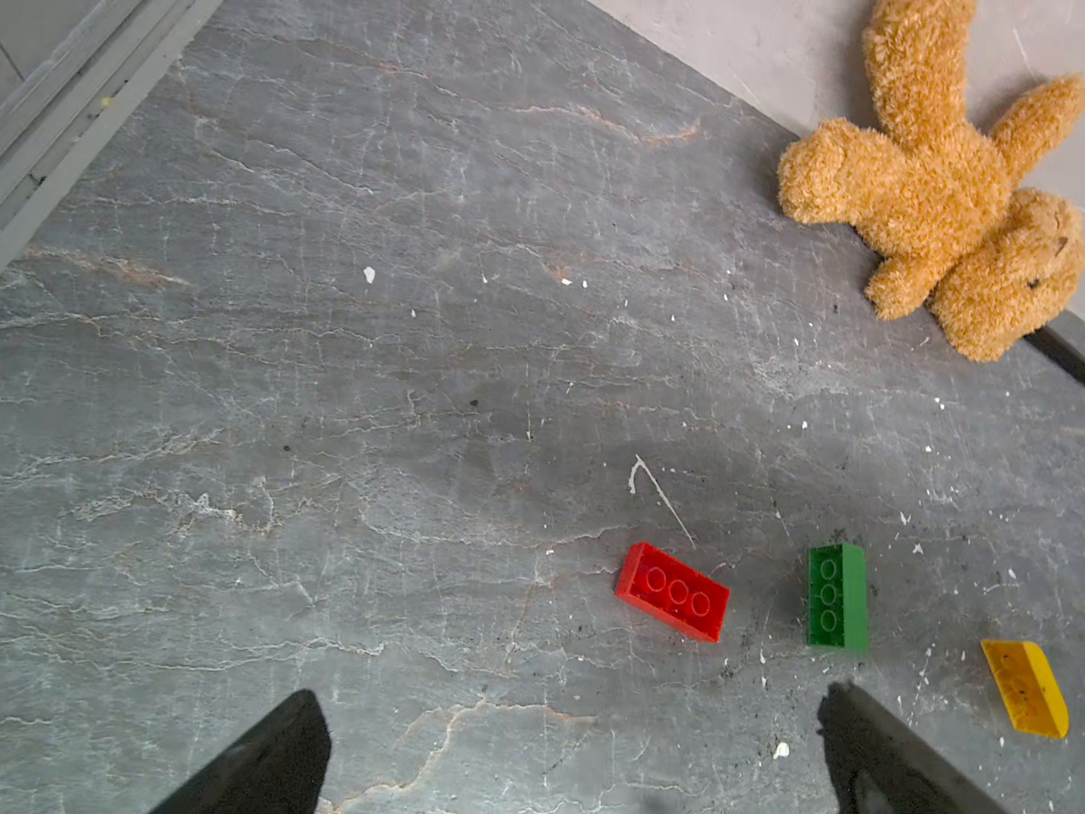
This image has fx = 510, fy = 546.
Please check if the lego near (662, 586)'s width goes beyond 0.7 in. Yep.
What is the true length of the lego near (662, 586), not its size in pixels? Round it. 3 in.
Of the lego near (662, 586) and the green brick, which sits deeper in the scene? The green brick.
